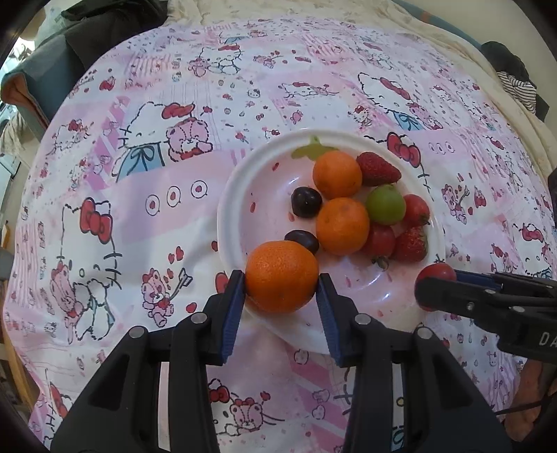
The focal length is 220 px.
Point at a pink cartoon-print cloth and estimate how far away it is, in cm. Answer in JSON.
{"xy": [146, 208], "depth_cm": 15.7}
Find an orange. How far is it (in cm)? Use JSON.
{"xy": [281, 275], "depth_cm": 10.7}
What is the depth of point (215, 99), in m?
0.220
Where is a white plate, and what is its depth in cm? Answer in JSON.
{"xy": [236, 181], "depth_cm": 16.5}
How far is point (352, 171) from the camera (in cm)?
16.4
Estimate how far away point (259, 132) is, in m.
0.201
